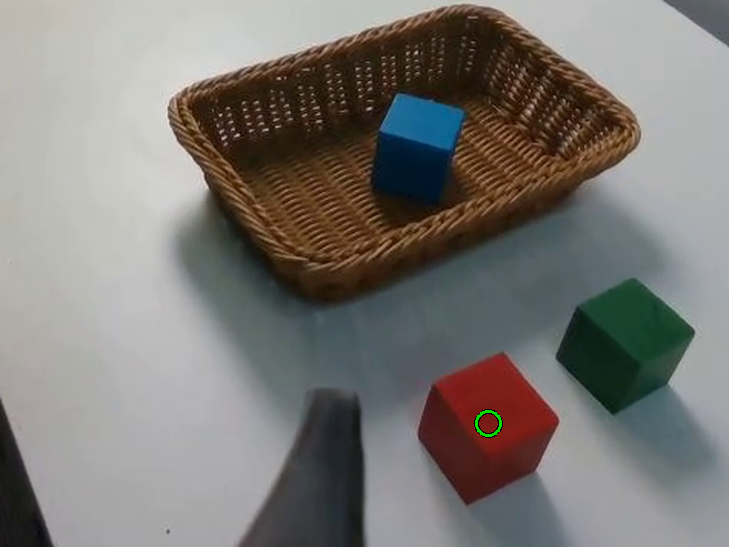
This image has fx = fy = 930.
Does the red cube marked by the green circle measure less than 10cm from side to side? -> Yes
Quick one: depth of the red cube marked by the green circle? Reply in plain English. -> 48.5cm, roughly.
